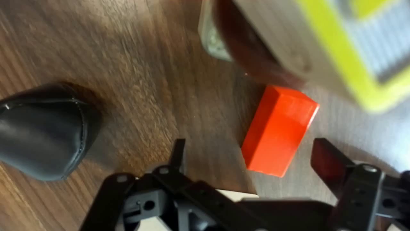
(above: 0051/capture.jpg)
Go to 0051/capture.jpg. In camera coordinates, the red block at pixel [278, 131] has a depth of 16.0 cm.
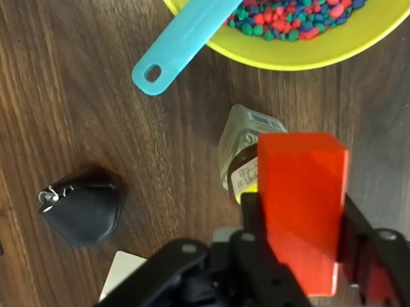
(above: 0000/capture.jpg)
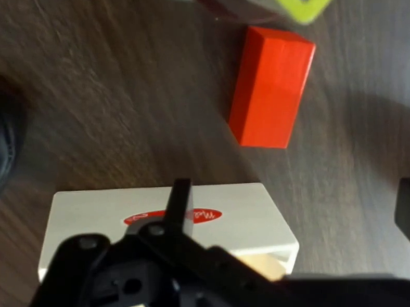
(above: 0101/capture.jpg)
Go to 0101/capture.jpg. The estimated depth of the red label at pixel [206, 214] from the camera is 22.9 cm.
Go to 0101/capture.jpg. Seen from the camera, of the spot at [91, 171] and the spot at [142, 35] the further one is the spot at [91, 171].
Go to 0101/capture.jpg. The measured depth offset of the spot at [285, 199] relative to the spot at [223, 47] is 6.9 cm.
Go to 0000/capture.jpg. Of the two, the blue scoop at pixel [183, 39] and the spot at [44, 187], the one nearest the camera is the blue scoop at pixel [183, 39].
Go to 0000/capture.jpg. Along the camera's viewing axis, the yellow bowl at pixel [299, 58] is 24.5 cm out.
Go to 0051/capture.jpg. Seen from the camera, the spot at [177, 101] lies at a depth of 17.8 cm.
